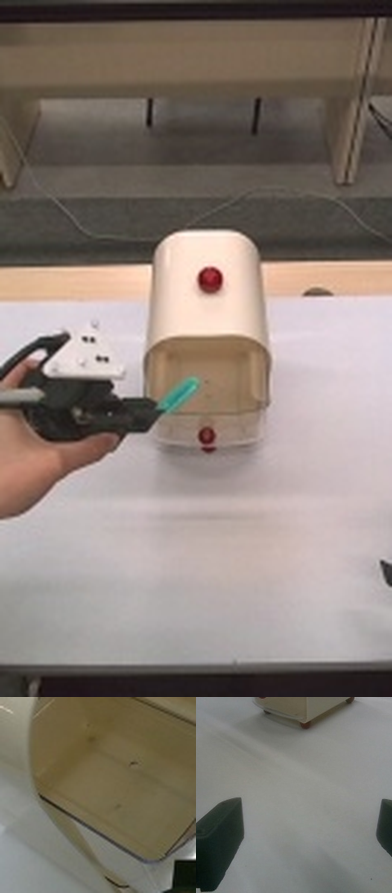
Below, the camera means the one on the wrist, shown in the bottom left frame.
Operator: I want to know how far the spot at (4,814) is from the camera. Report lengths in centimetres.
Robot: 27.5
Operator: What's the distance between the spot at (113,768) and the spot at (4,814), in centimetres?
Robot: 11.3
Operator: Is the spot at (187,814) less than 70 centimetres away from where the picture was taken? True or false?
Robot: true
